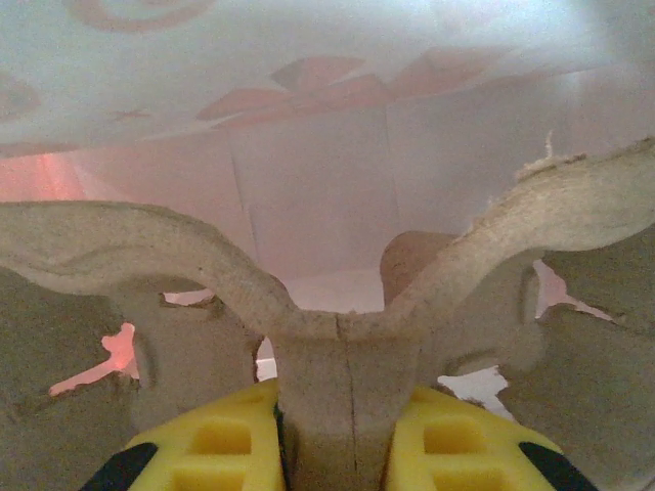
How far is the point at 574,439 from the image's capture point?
0.320 feet

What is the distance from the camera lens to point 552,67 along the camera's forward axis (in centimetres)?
14.9

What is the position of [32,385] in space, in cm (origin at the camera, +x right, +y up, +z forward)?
(-7.6, -3.5, 10.2)

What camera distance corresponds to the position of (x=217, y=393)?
10.9 centimetres

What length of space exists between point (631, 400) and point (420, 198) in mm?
105

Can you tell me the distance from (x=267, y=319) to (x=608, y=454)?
0.289 ft

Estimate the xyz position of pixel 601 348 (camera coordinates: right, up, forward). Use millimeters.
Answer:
(69, -25, 100)

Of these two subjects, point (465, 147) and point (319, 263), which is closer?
point (465, 147)

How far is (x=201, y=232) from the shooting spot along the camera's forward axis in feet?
0.209

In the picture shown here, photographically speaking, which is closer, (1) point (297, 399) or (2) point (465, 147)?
(1) point (297, 399)

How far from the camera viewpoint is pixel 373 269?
0.192 meters

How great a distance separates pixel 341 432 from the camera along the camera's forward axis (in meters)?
0.066

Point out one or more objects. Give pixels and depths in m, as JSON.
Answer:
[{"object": "brown pulp cup carrier", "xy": [338, 348], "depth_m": 0.065}]

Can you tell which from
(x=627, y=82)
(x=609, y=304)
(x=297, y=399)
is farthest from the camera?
(x=627, y=82)

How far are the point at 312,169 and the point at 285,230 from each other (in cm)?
3.2

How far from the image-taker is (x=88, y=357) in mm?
111

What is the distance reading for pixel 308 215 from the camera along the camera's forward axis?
17.9 cm

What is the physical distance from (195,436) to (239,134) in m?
0.123
